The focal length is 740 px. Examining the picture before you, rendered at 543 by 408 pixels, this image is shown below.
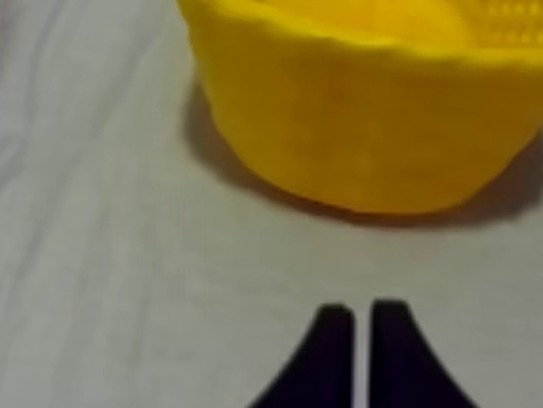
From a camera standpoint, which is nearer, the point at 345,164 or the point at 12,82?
the point at 345,164

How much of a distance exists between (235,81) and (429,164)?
0.086 meters

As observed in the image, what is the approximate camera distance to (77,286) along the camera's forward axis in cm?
30.0

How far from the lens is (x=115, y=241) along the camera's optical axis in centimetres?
31.6

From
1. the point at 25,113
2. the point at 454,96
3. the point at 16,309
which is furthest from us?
the point at 25,113

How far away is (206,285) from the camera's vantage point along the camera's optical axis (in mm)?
305

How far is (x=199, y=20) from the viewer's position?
0.272m

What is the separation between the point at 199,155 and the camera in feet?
1.153

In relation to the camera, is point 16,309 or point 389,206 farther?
point 389,206

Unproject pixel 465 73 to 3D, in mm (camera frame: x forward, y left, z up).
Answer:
(249, -67, 46)

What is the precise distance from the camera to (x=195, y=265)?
12.24 inches

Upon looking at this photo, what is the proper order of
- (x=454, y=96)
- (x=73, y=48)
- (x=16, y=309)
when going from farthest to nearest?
(x=73, y=48)
(x=16, y=309)
(x=454, y=96)

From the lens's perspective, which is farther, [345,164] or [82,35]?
[82,35]

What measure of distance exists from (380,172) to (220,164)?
83mm

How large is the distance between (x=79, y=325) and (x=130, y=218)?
0.057m

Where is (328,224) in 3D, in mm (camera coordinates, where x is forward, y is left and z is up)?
(331, -26, -9)

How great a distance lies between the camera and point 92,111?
365mm

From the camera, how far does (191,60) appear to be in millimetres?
394

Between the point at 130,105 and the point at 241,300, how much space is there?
12.6 centimetres

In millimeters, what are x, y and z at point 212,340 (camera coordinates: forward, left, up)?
(288, 24, -53)

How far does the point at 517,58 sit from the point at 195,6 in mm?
118

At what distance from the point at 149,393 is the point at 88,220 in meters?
0.088

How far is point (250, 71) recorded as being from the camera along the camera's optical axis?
275 mm
